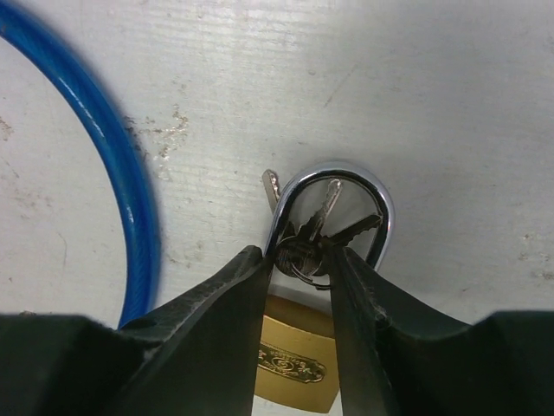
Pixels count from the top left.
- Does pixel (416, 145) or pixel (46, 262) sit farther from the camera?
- It would be pixel (46, 262).
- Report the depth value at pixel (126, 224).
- Pixel (126, 224) sits about 15.9cm away.
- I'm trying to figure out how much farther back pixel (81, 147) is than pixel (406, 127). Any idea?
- Looks like 2.7cm.
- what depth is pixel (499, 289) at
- Its depth is about 15.0cm.
